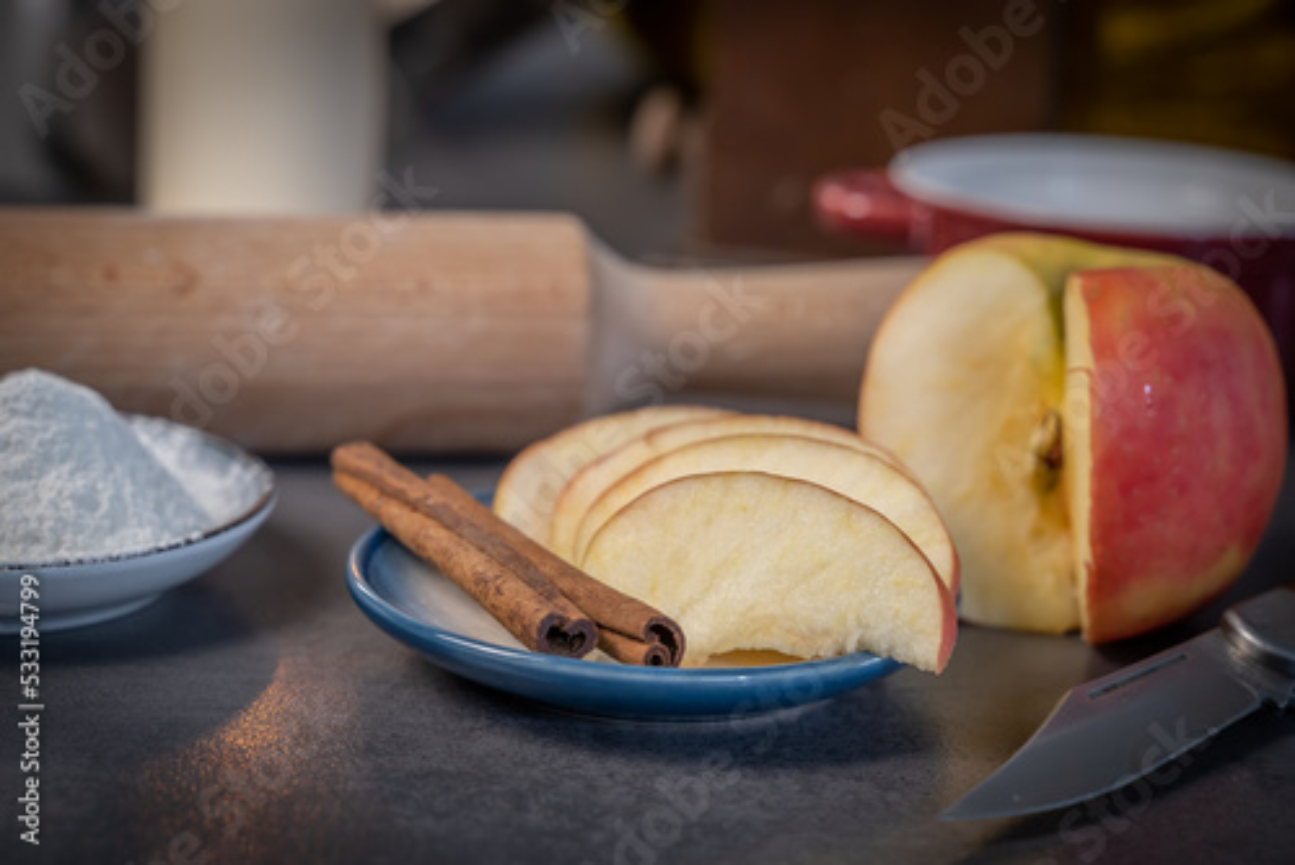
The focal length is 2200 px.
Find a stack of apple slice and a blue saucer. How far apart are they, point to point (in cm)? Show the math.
Stack of apple slice: at (749, 532), depth ≈ 39.7 cm
Blue saucer: at (576, 679), depth ≈ 38.0 cm
Offset across the image ≈ 4.0 cm
Depth offset = 39.7 - 38.0 = 1.7 cm
Distance = √(offset across the image² + depth offset²) = √(4.0² + 1.7²) = 4.3 cm
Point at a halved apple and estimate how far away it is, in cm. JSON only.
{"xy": [1058, 426], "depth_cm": 45.0}
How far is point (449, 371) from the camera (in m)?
0.550
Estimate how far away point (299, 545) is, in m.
0.492
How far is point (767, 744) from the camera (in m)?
0.397
